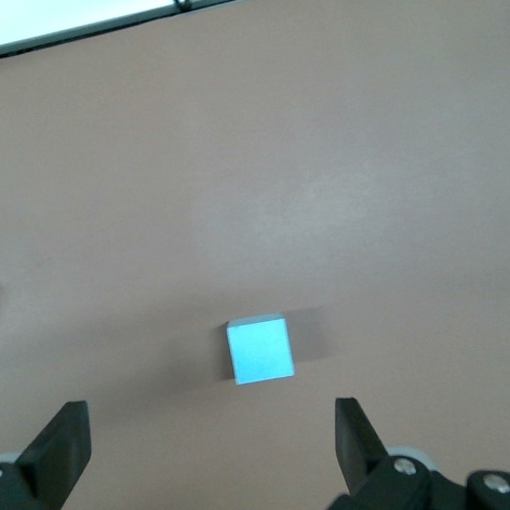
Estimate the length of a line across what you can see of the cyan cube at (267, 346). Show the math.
Physical span ~ 6.0 cm
Edges: (231, 353), (289, 343)
Apparent span = sqrt((289 - 231)**2 + (353 - 343)**2) = 59 px
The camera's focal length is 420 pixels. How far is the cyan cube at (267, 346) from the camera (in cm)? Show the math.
Depth = focal length * physical span / apparent span = 420 * 6.0 / 59 = 42.7 cm
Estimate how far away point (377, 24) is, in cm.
49.1
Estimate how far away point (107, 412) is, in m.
0.490
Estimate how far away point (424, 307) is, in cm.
48.3
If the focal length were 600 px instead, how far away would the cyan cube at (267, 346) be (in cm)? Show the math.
Depth = focal length * physical span / apparent span = 600 * 6.0 / 59 = 61.0 cm
